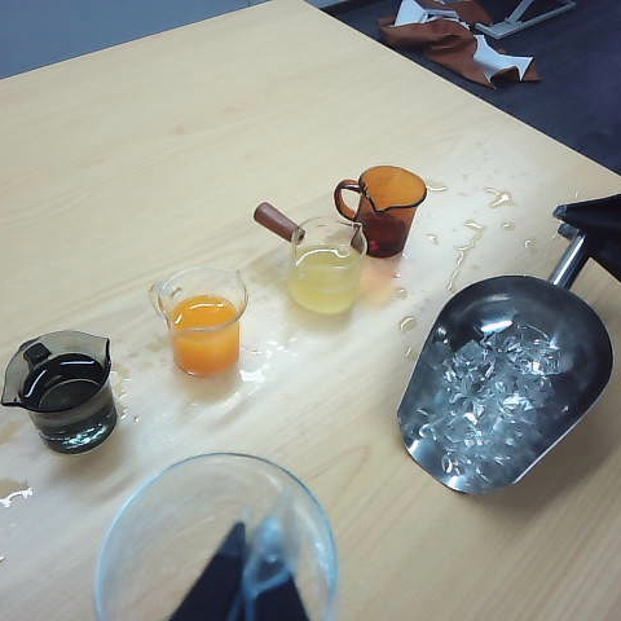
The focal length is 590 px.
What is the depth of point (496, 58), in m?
2.188
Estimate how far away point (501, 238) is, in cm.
56.5
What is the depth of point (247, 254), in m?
0.518
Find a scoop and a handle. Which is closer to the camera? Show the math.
Scoop: pixel (497, 304), depth ≈ 44.3 cm
Handle: pixel (269, 216), depth ≈ 48.8 cm
Comparison: 44.3 < 48.8
Closer: scoop
